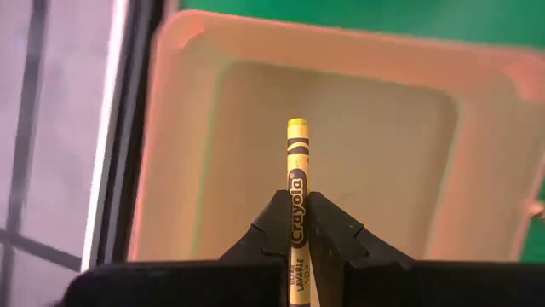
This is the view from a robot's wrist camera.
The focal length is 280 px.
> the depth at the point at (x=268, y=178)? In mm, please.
203
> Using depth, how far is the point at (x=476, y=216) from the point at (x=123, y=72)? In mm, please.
272
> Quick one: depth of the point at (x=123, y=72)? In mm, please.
206
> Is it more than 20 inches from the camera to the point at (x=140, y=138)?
nope
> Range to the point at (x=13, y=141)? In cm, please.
122.4
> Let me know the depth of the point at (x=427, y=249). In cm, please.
19.2
